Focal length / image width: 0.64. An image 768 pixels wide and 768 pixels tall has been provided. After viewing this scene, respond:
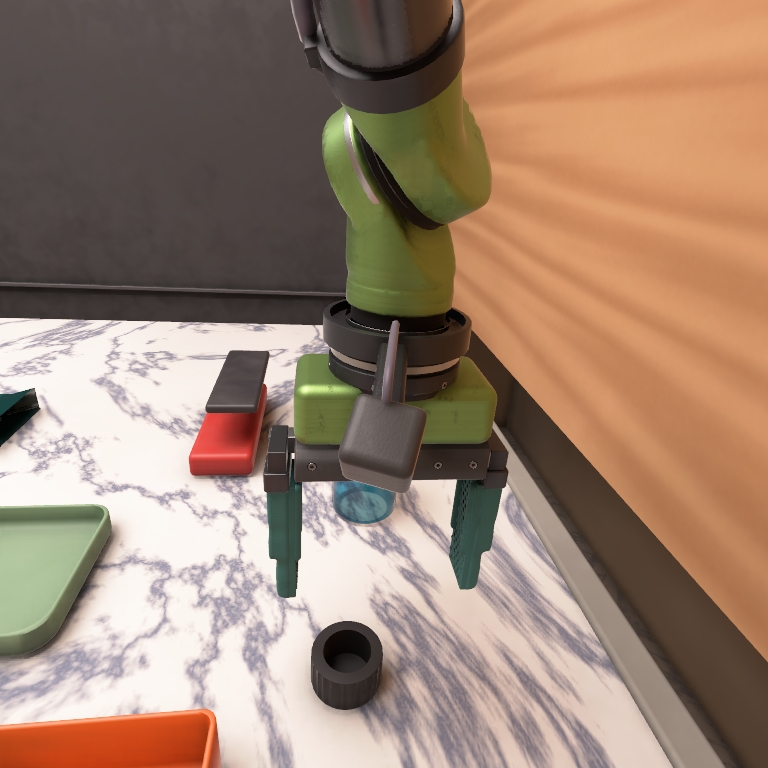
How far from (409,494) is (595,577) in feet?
0.590

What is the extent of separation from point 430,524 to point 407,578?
71mm

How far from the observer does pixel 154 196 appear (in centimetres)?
96.8

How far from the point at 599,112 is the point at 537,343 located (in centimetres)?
22.0

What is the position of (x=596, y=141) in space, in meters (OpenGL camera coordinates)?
(0.182, 0.208, -0.430)

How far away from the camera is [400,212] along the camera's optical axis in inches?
7.73

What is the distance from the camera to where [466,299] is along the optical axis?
2.601 ft

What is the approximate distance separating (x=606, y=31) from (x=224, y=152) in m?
0.739

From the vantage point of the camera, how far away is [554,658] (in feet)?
1.127

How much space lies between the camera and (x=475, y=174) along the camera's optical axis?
0.202 meters

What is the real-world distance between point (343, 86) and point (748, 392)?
0.265 m

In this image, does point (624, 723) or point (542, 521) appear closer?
point (624, 723)

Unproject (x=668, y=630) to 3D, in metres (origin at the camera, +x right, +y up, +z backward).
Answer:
(0.699, -0.606, -1.234)

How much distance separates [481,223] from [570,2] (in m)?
0.283

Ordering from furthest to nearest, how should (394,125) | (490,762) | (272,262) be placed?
(272,262)
(490,762)
(394,125)

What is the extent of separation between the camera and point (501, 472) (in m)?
0.262

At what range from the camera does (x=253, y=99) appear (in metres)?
0.922

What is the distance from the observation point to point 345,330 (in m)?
0.212

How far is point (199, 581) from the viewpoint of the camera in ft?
1.262

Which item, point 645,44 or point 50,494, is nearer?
point 645,44

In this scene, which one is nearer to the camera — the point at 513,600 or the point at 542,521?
the point at 513,600

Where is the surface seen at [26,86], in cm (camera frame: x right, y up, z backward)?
(-62.1, 51.7, -87.2)

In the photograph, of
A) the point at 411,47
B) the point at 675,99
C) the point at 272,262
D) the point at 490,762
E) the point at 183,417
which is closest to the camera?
the point at 411,47
